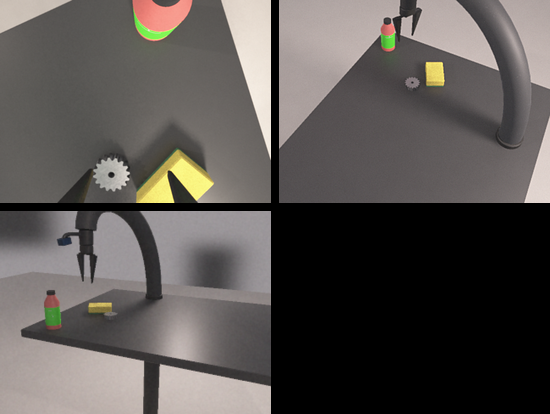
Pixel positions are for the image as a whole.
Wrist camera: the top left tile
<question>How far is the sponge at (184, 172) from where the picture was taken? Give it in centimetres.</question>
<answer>about 28.5 cm</answer>
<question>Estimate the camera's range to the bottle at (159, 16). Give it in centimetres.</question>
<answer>about 17.3 cm</answer>
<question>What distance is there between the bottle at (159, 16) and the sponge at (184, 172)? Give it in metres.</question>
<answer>about 0.213 m</answer>
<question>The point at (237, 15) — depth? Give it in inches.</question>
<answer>about 39.5 in</answer>
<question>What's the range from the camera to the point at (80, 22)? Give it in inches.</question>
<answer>about 11.0 in</answer>
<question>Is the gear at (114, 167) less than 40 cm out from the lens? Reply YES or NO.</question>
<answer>YES</answer>
